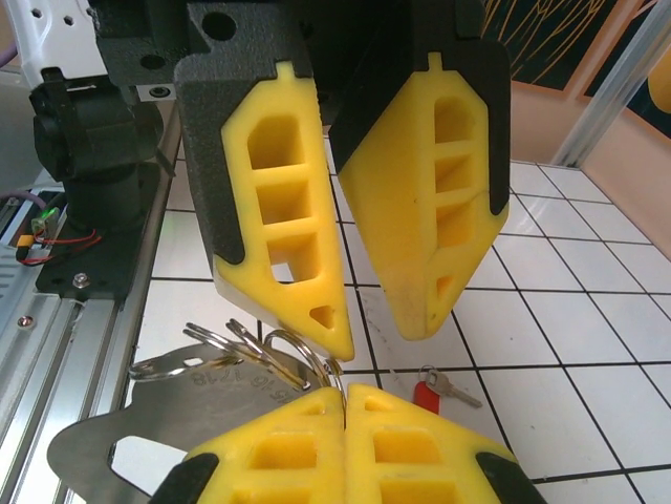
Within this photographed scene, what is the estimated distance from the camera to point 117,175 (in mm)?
355

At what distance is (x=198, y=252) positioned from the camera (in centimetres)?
41.5

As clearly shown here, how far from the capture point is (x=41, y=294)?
1.123 ft

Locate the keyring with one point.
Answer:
[157,424]

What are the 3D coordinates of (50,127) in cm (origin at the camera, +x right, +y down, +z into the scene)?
(-20.9, -9.5, 30.2)

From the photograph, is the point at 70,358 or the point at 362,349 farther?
the point at 362,349

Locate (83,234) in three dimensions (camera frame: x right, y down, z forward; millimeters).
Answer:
(-235, -20, 383)

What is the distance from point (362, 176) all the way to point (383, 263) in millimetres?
26

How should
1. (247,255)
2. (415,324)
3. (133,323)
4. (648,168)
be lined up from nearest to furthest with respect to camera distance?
(247,255) < (415,324) < (133,323) < (648,168)

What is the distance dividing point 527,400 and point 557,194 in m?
0.426

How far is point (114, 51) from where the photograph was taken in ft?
0.311

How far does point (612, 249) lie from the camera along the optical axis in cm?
59.3

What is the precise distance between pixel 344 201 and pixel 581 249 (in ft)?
1.118

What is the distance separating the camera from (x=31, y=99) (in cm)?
30.7

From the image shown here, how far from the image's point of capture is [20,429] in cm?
27.1

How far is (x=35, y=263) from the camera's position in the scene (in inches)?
13.86

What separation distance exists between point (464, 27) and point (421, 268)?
0.055 meters

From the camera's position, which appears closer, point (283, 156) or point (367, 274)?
point (283, 156)
